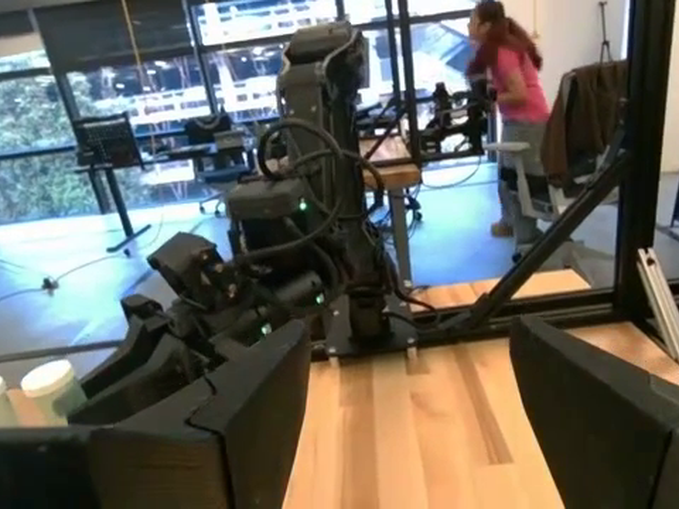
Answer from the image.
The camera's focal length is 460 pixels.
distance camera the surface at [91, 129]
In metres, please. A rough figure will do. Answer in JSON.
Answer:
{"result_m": 3.78}
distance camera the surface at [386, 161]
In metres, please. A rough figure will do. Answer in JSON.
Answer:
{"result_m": 1.95}
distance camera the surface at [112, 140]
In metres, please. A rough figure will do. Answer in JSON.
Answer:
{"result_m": 3.80}
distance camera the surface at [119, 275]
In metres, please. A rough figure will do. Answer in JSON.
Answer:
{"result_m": 3.45}
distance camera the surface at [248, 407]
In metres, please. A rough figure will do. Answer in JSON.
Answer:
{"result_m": 0.07}
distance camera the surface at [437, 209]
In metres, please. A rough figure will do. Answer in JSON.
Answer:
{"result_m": 3.75}
